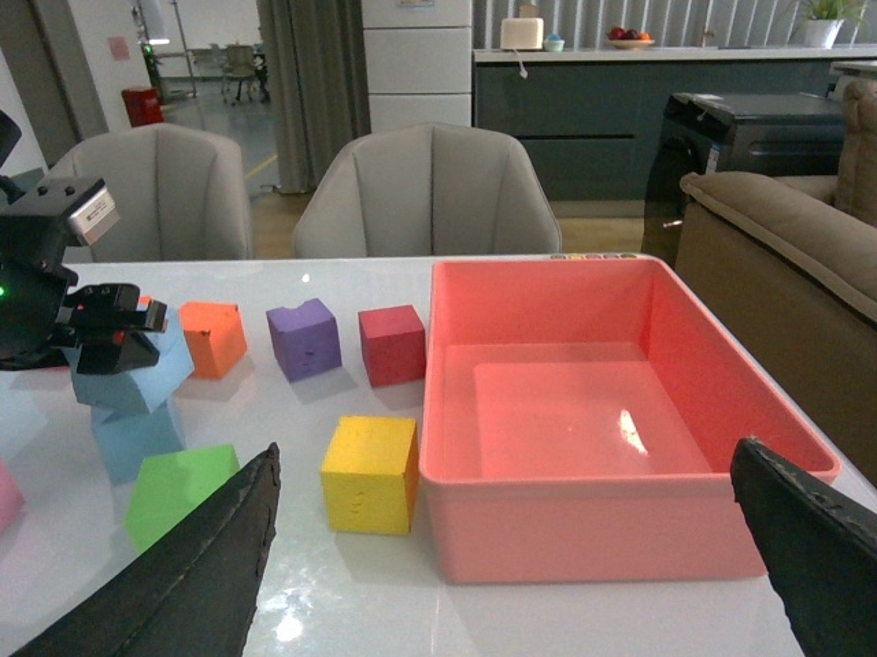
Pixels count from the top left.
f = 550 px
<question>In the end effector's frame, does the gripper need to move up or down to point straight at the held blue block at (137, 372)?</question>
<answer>down</answer>
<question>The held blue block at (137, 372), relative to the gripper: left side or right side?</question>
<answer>left</answer>
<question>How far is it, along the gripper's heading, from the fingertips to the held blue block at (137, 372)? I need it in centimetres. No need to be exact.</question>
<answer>approx. 25 cm</answer>
